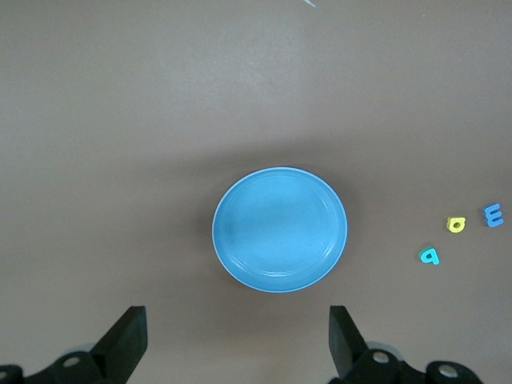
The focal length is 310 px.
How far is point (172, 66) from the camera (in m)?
0.412
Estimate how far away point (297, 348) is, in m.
0.535
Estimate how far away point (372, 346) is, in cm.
54.0
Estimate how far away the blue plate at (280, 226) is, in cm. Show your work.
Real size ~ 19.7 cm
Opposite edges: (212, 230), (346, 230)
Size in pixels = 346 - 212 = 134 px
Distance = focal length * real size / size in pixels = 310 * 19.7 / 134 = 45.6 cm
